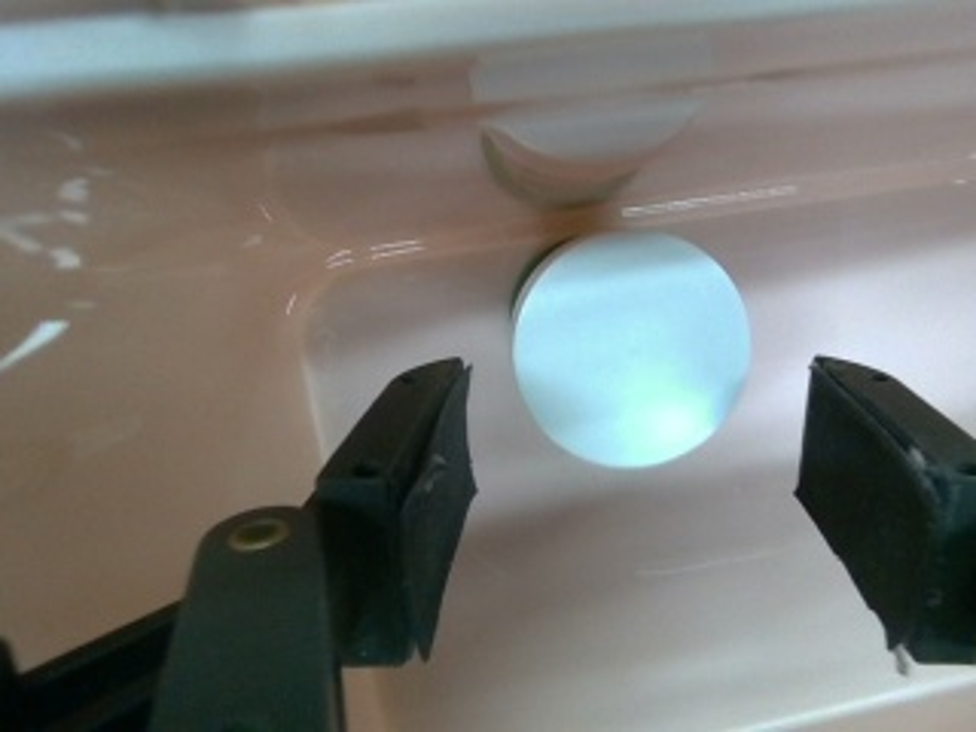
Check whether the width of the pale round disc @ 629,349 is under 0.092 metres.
Yes
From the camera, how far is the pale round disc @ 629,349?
108 millimetres
